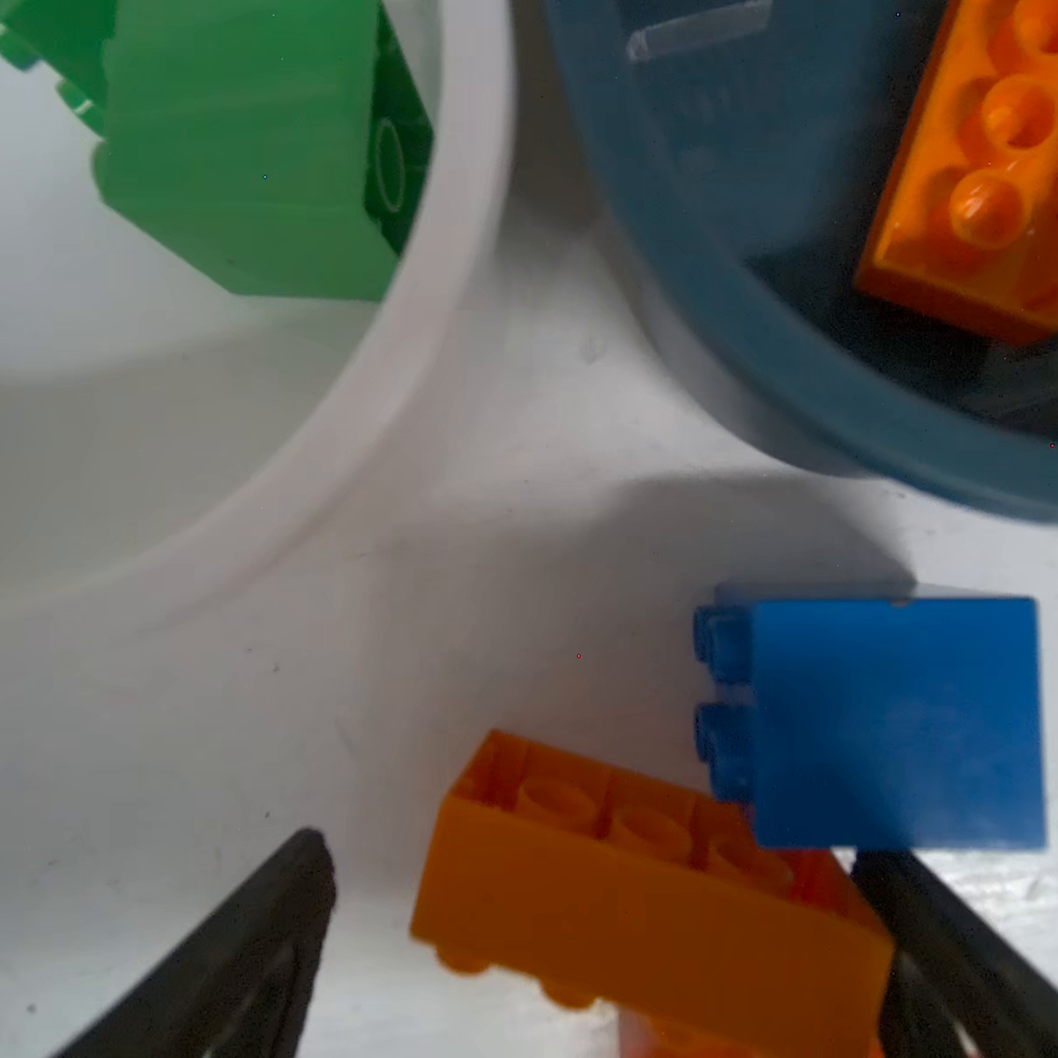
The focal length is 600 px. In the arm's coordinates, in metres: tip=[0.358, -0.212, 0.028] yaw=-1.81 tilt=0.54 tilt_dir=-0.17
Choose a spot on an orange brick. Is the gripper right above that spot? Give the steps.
Orange brick: pixel (603, 883)
Where the gripper would land: (581, 859)
Error right in the image ≈ 0.003 m
Error up in the image ≈ 0.003 m
Image right, in the arm's axes = (cos(yaw), sin(yaw)) = (cos(-1.81), sin(-1.81)) = (-0.237, -0.972)
Image up, in the arm's axes = (-sin(yaw), cos(yaw)) = (0.972, -0.237)
Move = error right × image right + error up × image up = 0.003 × (-0.237, -0.972) + 0.003 × (0.972, -0.237) = (0.002, -0.004) m
Goal = tip + move = (0.358, -0.212) + (0.002, -0.004) = (0.360, -0.216) m
Length of the move = √(0.002² + (-0.004)²) = 0.004 m
Lined up (within 0.02 m)? 0.004 < 0.02, so yes
